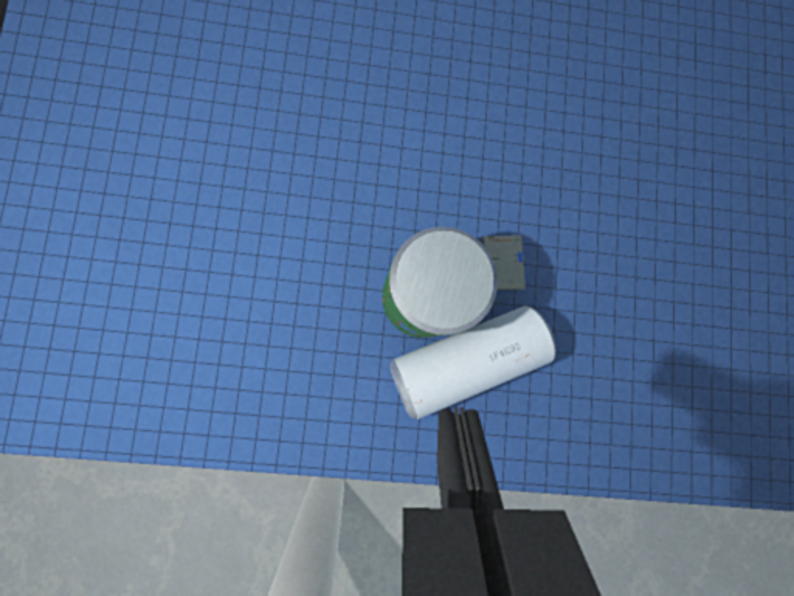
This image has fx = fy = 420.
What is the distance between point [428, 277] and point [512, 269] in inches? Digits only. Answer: 5.7
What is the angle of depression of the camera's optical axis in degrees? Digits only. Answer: 82
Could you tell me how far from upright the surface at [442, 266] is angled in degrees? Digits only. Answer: 90
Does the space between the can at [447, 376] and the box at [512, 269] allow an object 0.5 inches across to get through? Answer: Yes
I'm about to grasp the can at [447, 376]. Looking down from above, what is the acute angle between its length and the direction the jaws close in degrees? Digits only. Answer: 22
